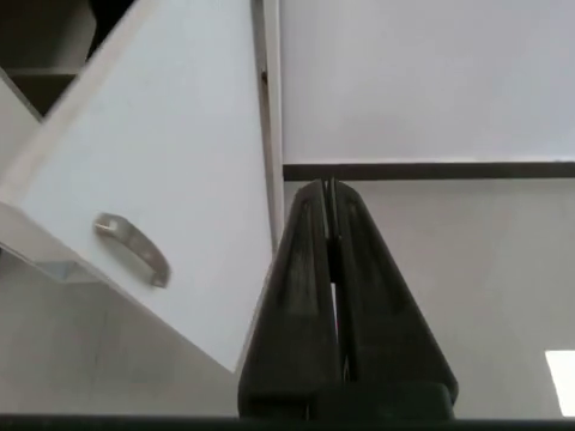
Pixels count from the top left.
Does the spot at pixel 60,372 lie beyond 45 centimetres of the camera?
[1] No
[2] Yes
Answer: [2] Yes
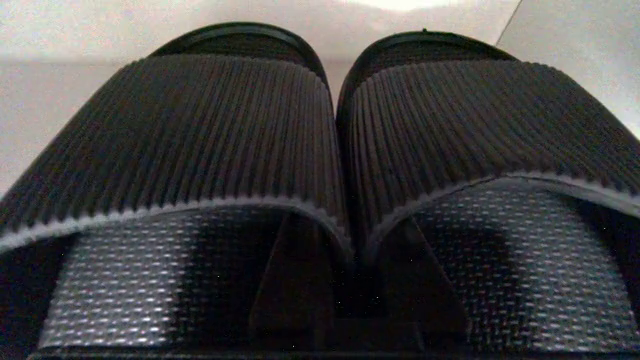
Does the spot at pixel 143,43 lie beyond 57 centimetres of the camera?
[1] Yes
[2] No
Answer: [2] No
